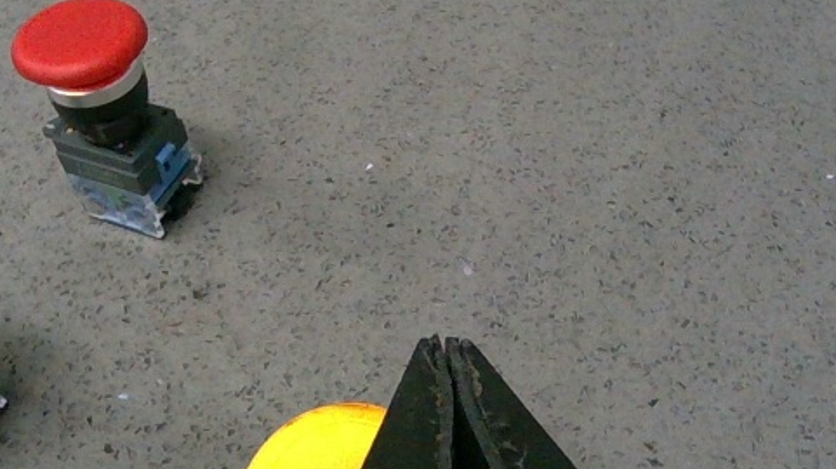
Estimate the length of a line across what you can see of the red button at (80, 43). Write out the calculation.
Real span ≈ 3.7 cm
Edges: (13, 43), (145, 43)
Span in pixels = 145 - 13 = 132 px
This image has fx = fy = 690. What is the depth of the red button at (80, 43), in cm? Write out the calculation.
Distance from the camera = focal length × real span / span in pixels = 690 × 3.7 / 132 = 19.3 cm
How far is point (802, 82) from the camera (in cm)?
30.0
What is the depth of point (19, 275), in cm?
24.1
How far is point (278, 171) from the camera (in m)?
0.27
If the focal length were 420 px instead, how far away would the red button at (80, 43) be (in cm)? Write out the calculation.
Distance from the camera = focal length × real span / span in pixels = 420 × 3.7 / 132 = 11.8 cm
